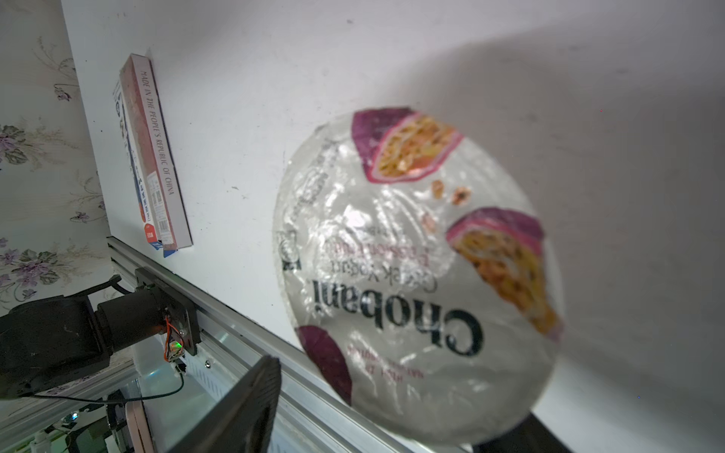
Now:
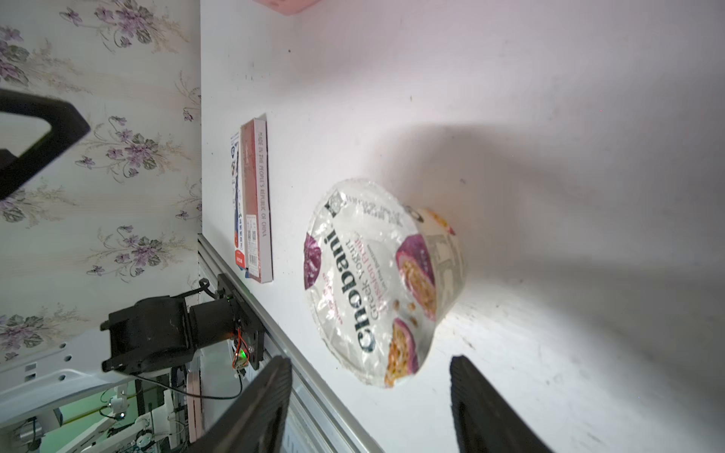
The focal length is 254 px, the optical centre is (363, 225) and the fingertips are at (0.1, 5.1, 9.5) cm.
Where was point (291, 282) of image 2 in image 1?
[214, 236]
